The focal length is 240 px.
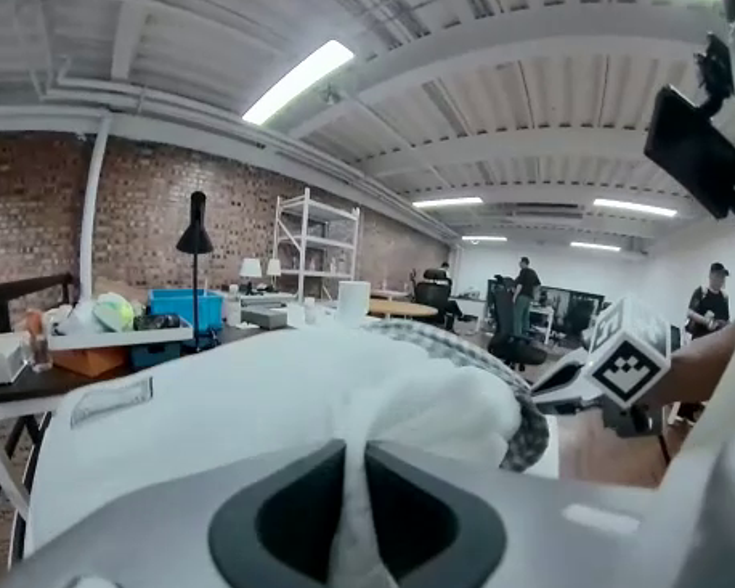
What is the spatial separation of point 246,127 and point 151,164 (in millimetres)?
1074

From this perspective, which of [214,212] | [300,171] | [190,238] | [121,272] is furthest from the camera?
[300,171]

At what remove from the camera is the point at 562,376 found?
27.7cm

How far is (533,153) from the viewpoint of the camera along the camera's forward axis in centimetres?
242.8

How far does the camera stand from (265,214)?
117.33 inches

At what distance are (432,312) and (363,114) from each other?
2431mm

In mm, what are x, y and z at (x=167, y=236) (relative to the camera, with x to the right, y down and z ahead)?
(-2068, -660, 2065)

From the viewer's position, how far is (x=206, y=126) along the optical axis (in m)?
2.159

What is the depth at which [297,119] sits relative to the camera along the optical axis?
2.397 metres

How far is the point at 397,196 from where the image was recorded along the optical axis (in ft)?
14.251

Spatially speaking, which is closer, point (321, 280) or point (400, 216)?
point (321, 280)

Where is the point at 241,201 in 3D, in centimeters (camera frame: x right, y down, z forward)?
(-151.4, -117.1, 269.6)

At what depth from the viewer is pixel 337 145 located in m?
3.373

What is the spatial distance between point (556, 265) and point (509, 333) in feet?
13.076

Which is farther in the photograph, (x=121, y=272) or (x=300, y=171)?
(x=300, y=171)

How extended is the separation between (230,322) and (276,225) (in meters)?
2.335

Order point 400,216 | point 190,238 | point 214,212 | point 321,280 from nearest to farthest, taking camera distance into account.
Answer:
1. point 190,238
2. point 214,212
3. point 321,280
4. point 400,216

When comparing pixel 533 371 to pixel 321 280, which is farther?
pixel 321 280

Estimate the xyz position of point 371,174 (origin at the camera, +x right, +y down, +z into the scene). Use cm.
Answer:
(8.9, -194.7, 382.1)

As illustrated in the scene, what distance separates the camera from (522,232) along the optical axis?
5274mm

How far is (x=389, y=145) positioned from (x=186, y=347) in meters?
3.698

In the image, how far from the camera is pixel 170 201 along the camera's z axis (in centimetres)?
204.9

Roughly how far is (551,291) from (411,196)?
3.774m
